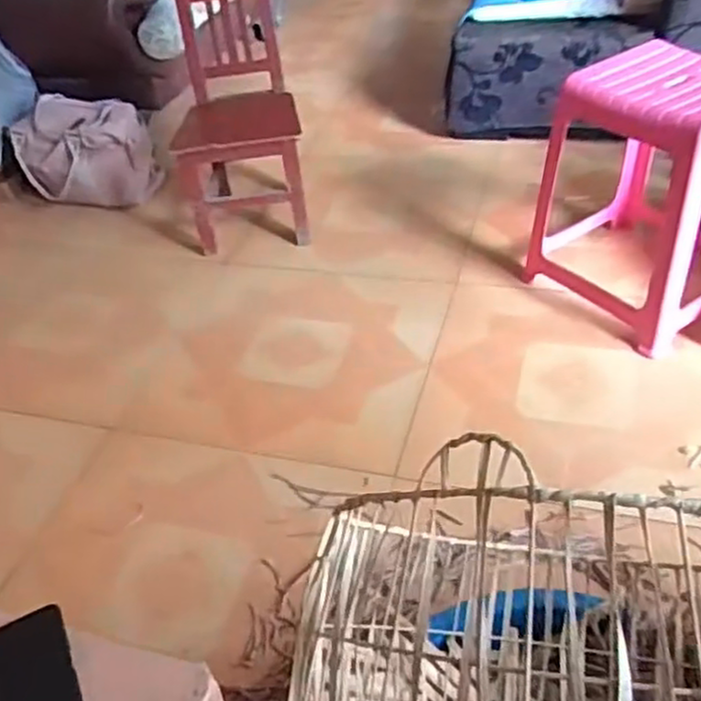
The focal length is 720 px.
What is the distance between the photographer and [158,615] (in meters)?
1.121

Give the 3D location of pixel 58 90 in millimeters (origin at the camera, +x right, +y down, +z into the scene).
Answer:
(-856, -759, 2120)

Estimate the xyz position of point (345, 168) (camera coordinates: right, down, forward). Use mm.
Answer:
(-17, -514, 2071)

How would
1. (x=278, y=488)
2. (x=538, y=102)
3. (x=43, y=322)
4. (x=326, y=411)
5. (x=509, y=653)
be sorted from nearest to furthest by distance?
(x=509, y=653)
(x=278, y=488)
(x=326, y=411)
(x=43, y=322)
(x=538, y=102)

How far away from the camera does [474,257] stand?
5.745 feet

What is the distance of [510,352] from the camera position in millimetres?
1478

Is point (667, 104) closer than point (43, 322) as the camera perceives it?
Yes

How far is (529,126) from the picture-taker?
2066 mm

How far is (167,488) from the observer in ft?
4.251

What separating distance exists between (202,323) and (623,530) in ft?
3.250

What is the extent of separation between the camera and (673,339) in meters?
1.436

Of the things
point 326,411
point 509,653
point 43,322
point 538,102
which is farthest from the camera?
point 538,102

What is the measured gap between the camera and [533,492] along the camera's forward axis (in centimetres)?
51.0

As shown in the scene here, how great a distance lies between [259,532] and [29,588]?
384 millimetres

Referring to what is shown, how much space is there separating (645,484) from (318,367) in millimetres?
670

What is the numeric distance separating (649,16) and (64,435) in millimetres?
1759

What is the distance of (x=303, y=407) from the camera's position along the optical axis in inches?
56.63

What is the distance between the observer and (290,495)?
1275 millimetres

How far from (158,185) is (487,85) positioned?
3.253ft

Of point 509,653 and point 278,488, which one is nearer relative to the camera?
point 509,653

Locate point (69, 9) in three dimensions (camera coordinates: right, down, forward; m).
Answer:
(-0.790, -0.952, 2.043)

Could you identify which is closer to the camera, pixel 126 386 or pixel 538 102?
pixel 126 386

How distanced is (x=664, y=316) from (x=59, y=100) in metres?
1.689
